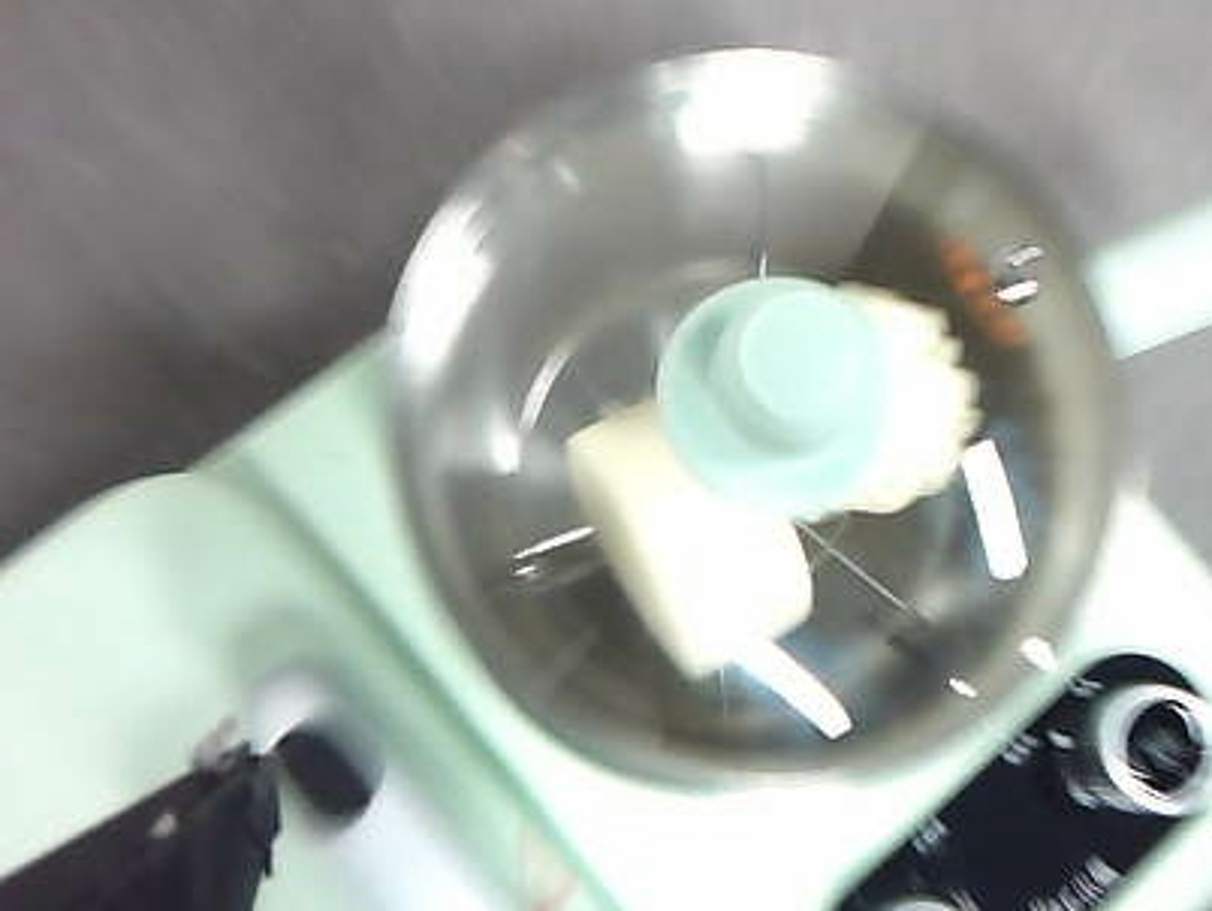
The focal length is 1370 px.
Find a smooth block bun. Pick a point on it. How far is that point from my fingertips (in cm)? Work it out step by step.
Where the fingertips would meet: pixel (781, 783), depth: about 12.3 cm
Smooth block bun: pixel (682, 547), depth: about 29.0 cm
Forward = object depth - fingertip depth = 29.0 - 12.3 = 16.7 cm
Right of the fingertips: about -2.0 cm
Down from the fingertips: about -1.0 cm
Total distance = sqrt(forward^2 + right^2 + down^2) = sqrt(16.7^2 + (-2.0)^2 + (-1.0)^2) = 16.8 cm
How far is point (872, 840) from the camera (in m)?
0.352
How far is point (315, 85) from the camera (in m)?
0.429
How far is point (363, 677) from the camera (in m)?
0.309
